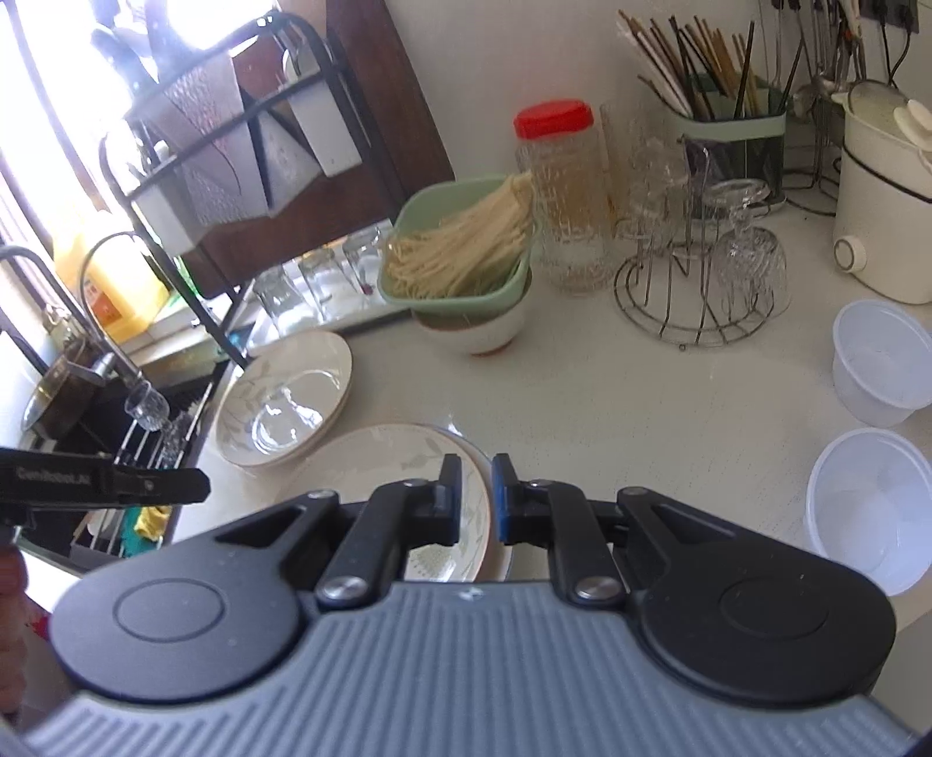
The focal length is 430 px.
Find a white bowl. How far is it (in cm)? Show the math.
Pixel: (464, 335)
Opposite edges: (432, 340), (529, 304)
Apparent size = sqrt((529 - 432)^2 + (340 - 304)^2) = 103 px
True size: about 9.3 cm
Distance from the camera = focal length * true size / apparent size = 430 * 9.3 / 103 = 38.8 cm
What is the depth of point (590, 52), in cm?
41.6
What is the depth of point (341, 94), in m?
0.322
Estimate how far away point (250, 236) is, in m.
0.497
